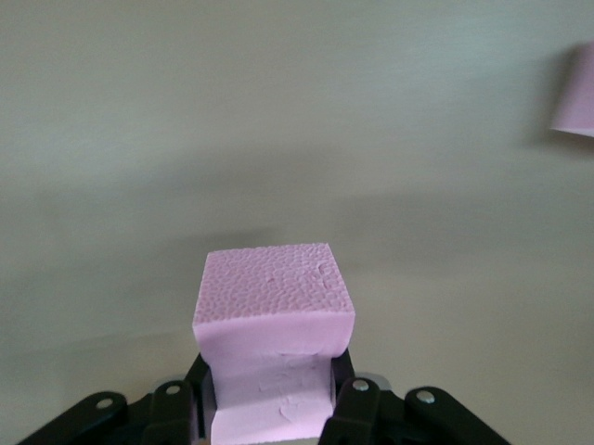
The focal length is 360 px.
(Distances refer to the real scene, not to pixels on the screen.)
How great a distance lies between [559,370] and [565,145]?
0.629ft

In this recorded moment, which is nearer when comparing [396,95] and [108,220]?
[396,95]

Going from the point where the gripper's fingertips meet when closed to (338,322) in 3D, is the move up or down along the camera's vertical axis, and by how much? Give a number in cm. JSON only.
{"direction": "up", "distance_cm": 2.4}

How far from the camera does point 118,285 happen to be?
0.31 m

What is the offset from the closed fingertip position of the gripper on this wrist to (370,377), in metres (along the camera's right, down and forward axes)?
(0.074, 0.077, 0.153)

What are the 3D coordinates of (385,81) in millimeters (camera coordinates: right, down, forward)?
(61, -102, 255)

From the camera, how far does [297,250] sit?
176 mm

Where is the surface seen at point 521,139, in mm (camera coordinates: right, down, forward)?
(162, -62, 259)

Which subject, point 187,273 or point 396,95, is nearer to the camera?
point 396,95

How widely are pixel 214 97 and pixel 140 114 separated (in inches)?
2.33

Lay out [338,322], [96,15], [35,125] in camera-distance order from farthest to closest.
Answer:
[35,125]
[96,15]
[338,322]

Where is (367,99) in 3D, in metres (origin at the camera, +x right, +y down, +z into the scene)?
(0.049, -0.090, 0.259)

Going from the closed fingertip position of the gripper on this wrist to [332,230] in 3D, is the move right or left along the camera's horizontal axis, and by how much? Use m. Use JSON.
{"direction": "right", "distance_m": 0.037}

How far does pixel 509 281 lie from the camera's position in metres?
0.29

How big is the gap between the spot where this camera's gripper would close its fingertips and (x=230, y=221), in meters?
0.15

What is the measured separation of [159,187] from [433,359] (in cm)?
27.2

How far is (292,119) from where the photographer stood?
26.5 cm

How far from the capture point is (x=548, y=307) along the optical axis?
0.958ft

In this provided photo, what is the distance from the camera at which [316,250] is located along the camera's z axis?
175 millimetres

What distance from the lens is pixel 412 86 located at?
0.26 meters

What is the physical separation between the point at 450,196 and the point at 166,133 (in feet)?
0.73

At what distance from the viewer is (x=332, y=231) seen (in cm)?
28.6

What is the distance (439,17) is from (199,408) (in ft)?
0.89

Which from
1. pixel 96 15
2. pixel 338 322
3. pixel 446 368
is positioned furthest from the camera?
pixel 446 368

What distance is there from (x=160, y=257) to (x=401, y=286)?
202mm

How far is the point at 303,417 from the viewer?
0.471 ft

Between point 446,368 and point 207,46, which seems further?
point 446,368
